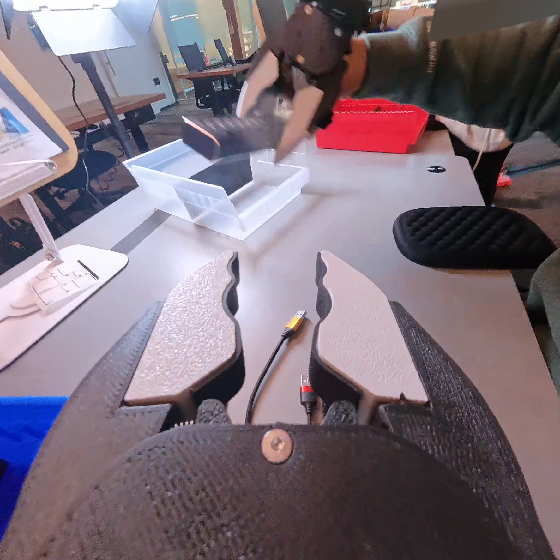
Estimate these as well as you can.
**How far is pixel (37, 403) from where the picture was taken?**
About 15.6 centimetres from the camera.

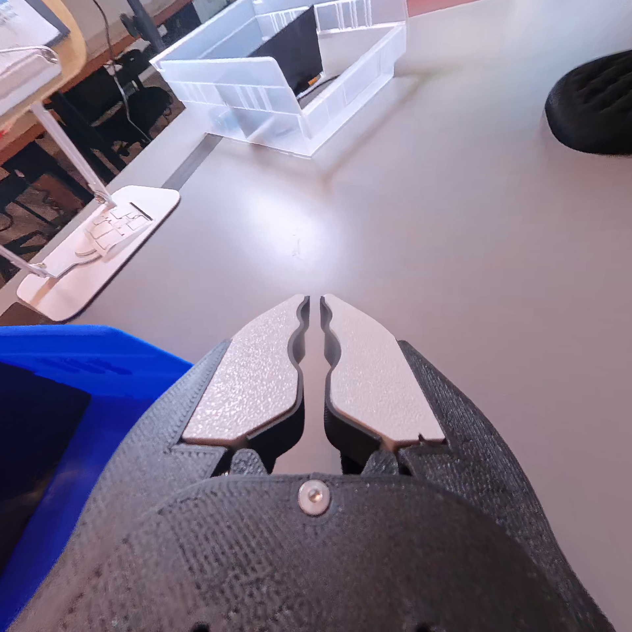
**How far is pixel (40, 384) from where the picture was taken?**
About 20.1 centimetres from the camera.

